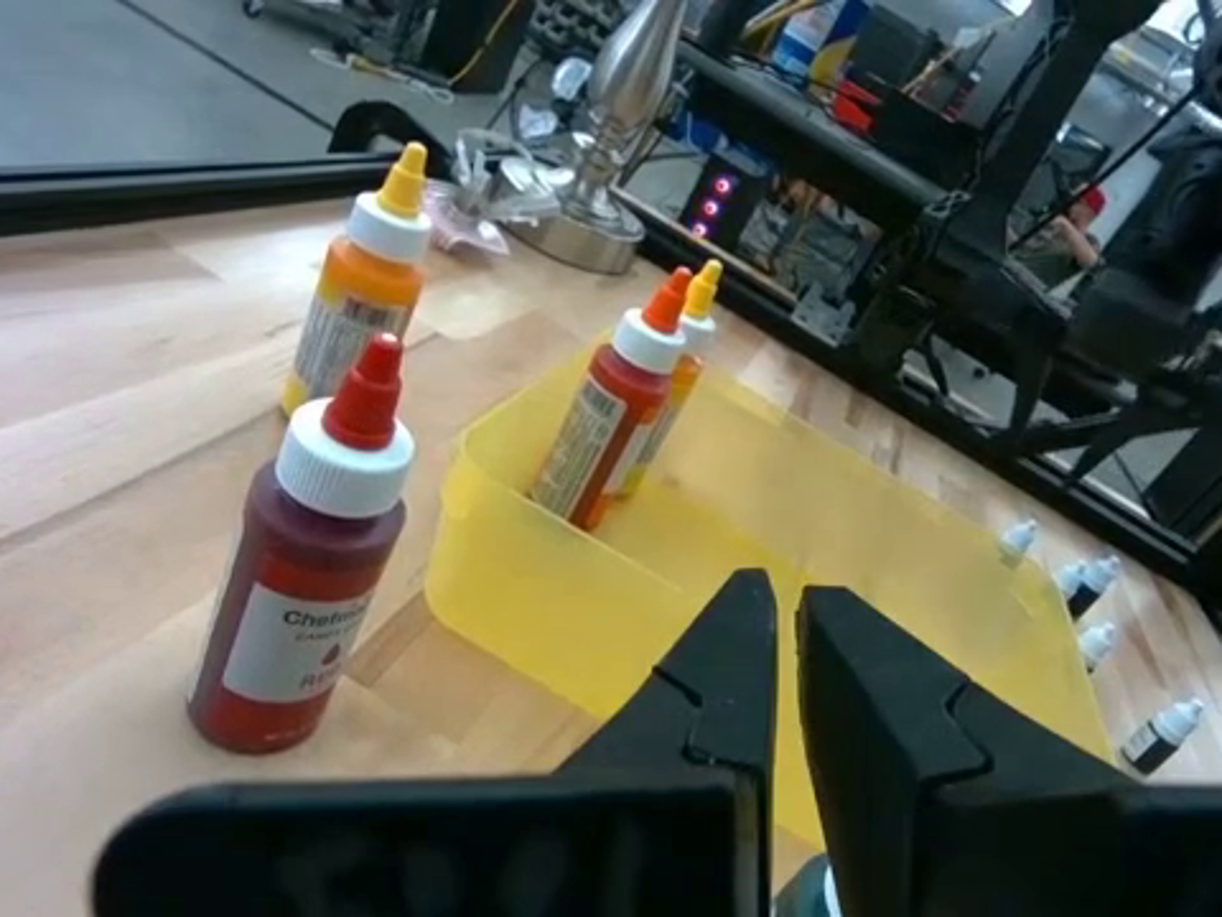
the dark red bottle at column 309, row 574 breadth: 3.4 cm
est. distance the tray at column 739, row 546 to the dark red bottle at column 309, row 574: 27.4 cm
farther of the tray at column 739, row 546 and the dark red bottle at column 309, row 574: The tray
